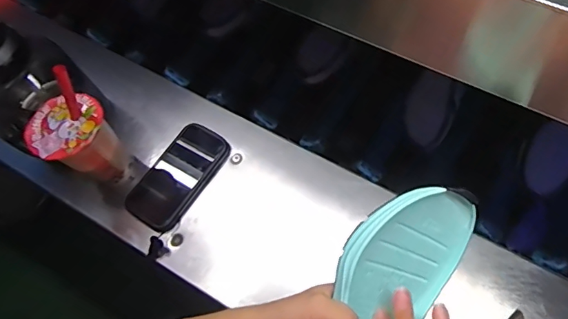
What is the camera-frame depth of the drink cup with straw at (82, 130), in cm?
59.5
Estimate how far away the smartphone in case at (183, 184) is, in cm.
67.5
